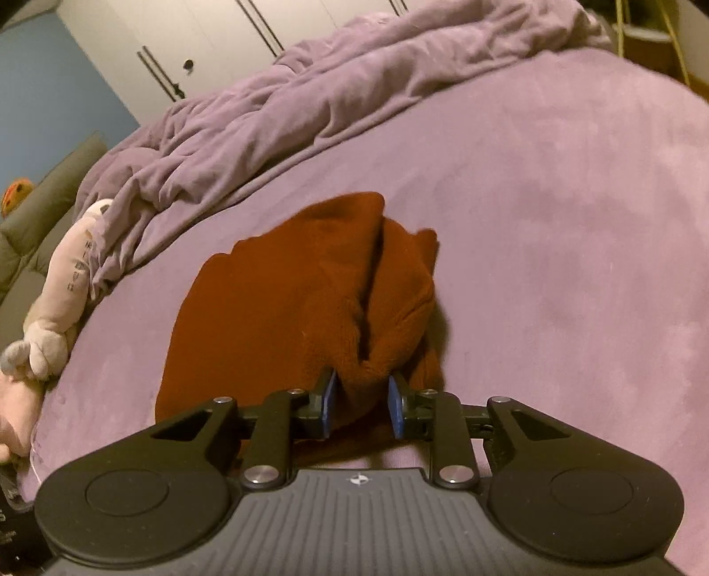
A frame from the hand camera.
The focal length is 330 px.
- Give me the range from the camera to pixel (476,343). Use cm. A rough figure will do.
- 19 cm
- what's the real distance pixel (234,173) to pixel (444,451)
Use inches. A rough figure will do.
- 24 in
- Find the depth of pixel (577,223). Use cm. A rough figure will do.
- 20 cm
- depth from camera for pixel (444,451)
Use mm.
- 64 mm
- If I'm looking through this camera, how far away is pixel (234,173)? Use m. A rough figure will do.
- 0.56 m
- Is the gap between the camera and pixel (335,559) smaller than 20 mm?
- no
